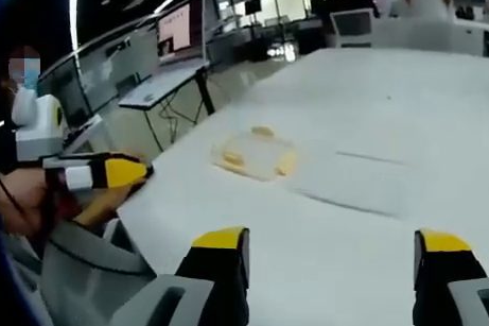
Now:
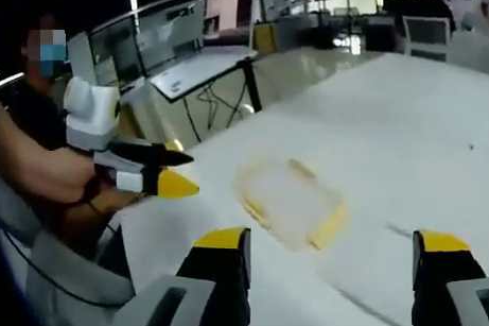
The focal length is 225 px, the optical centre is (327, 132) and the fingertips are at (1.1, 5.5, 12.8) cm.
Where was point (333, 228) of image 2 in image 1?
[295, 161]
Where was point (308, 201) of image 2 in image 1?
[270, 150]
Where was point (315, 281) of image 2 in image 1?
[287, 194]
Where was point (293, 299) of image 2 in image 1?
[273, 209]
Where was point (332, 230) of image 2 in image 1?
[294, 162]
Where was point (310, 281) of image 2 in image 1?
[283, 195]
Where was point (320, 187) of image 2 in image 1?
[279, 141]
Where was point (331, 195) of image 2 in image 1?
[288, 145]
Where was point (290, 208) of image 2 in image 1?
[258, 157]
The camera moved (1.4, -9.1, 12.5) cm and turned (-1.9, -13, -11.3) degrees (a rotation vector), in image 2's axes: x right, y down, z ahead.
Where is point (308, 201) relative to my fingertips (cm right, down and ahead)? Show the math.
Match in image 1: (270, 150)
Lens distortion: small
Corrected for the turn = (270, 150) rotated by (1.9, 13, 11.3) degrees = (320, 136)
Disparity in y = 136 - 201 = -65 px
Pixels from centre = 136 - 132 = 4 px
Depth = (focal length · move down - pixels from centre · move ahead) / disparity = (225 · (-9.1) - 4 · 12.5) / (-65) = (-2047.5 - 50) / (-65) = -2097.5 / (-65) = 32.3 cm
Right of the camera ≈ -2.9 cm
Down from the camera ≈ 10.1 cm
Offset = (right, down, depth) - fingertips = (-2.9, 10.1, 32.3) - (1.1, 5.5, 12.8) = (-4.0, 4.6, 19.5) cm
Would closing now pinch that exact spot? no
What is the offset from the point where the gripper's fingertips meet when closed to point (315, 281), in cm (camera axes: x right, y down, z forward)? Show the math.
Match in image 1: (287, 194)
Lens distortion: too large to triangulate
Depth ≈ 21.1 cm
Right of the camera ≈ -1.3 cm
Down from the camera ≈ 16.6 cm
Offset = (right, down, depth) - fingertips = (-1.3, 16.6, 21.1) - (1.1, 5.5, 12.8) = (-2.4, 11.1, 8.3) cm
Would closing now pinch that exact spot? no
